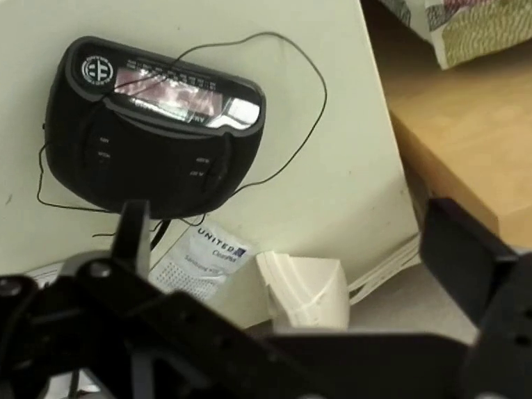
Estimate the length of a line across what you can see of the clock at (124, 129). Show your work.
True span ≈ 13.7 cm
Endpoints: (46, 108), (251, 165)
Span in pixels = √((251 - 46)² + (165 - 108)²) = 213 px
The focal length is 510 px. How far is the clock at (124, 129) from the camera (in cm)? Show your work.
Depth = focal length · true span / span in pixels = 510 · 13.7 / 213 = 32.8 cm
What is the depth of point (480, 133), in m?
0.406
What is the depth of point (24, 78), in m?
0.331
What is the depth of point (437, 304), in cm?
46.4
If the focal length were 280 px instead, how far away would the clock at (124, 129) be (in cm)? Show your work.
Depth = focal length · true span / span in pixels = 280 · 13.7 / 213 = 18.0 cm
